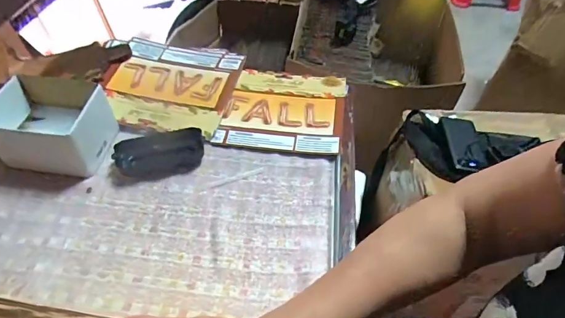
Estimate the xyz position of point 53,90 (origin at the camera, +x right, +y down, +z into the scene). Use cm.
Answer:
(-30.1, -8.9, 52.0)

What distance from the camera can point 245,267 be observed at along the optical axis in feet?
1.381

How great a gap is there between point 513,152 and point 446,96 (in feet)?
0.748

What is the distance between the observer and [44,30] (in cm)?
176.3

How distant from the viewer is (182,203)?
47.1cm

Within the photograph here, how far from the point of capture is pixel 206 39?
4.455 feet

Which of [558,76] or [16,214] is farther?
[558,76]

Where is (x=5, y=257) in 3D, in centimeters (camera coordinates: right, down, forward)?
(-29.6, 10.5, 42.5)

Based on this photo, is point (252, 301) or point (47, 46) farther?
point (47, 46)

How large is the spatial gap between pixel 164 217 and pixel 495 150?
0.635 m

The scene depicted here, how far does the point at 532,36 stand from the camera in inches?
51.67

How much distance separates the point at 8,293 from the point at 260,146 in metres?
0.315

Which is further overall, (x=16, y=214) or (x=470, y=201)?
(x=16, y=214)

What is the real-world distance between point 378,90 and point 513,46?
78.9cm

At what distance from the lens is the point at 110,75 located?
0.591m

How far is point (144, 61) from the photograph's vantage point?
606 mm

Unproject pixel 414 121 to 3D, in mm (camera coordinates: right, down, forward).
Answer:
(279, -79, 832)

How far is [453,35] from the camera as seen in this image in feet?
4.685

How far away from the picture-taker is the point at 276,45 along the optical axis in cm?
151.1

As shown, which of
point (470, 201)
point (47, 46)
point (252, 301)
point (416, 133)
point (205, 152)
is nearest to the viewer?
point (470, 201)

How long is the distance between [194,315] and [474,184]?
0.290 meters

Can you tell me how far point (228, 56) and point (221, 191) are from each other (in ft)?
0.809

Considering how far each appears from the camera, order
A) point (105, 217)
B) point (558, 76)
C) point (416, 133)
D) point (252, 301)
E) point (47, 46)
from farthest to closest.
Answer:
1. point (47, 46)
2. point (558, 76)
3. point (416, 133)
4. point (105, 217)
5. point (252, 301)
